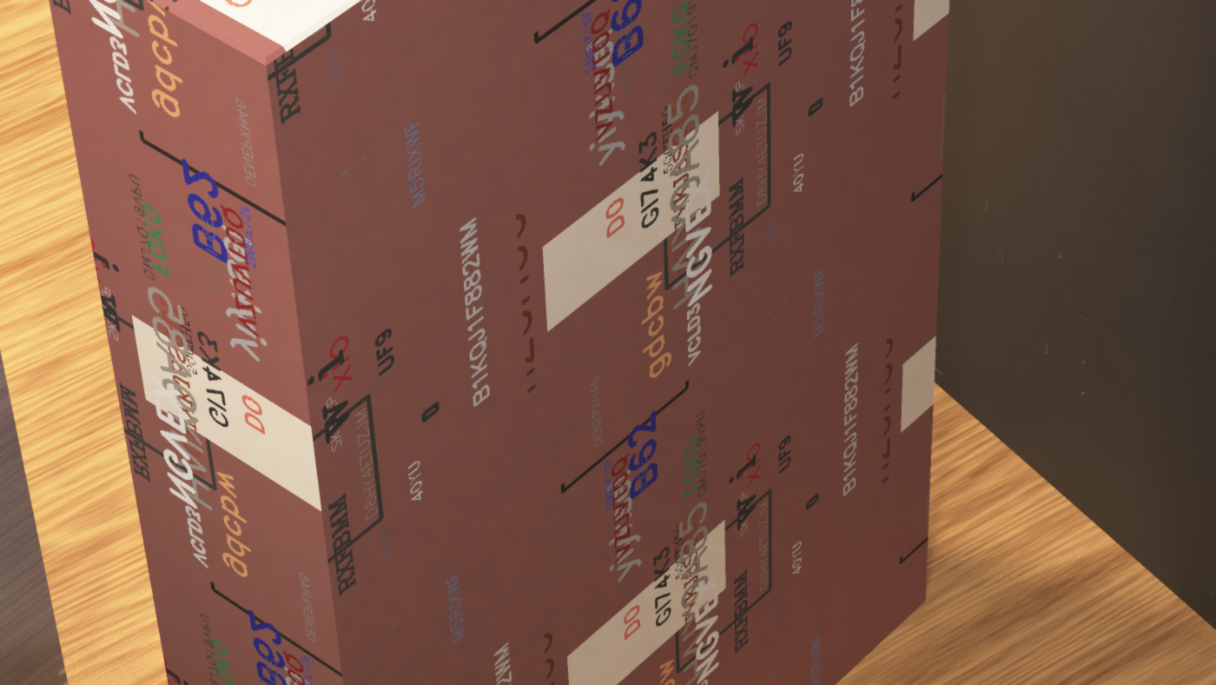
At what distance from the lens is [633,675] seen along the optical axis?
2.568 feet

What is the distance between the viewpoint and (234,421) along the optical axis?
0.66 metres

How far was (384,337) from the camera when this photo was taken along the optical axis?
0.65 metres

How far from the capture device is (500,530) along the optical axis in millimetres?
712

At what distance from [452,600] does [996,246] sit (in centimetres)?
22.9

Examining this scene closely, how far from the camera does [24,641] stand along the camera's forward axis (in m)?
0.82

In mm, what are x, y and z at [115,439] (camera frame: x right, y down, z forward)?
(-128, 25, 937)

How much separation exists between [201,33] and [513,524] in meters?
0.15

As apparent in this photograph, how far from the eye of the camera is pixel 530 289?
68.1 cm

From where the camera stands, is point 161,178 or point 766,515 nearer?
point 161,178

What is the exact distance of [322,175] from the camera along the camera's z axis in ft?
2.01

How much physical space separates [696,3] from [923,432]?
0.19 metres

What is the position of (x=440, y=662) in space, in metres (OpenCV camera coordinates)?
(-0.033, 0.064, 0.717)

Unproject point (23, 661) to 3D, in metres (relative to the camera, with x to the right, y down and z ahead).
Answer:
(-0.134, 0.073, 0.825)

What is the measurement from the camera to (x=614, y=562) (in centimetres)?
75.4

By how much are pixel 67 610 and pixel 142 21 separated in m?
0.32

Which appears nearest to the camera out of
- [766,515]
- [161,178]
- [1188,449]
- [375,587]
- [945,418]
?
[161,178]

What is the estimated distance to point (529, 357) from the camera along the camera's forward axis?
0.69 m

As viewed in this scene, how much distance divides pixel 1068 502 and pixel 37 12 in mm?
355

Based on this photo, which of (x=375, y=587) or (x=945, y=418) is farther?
(x=945, y=418)

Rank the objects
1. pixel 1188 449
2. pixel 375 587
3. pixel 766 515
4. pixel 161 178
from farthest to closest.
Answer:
pixel 1188 449
pixel 766 515
pixel 375 587
pixel 161 178

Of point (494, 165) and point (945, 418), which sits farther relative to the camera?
point (945, 418)

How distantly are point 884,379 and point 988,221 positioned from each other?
86 millimetres
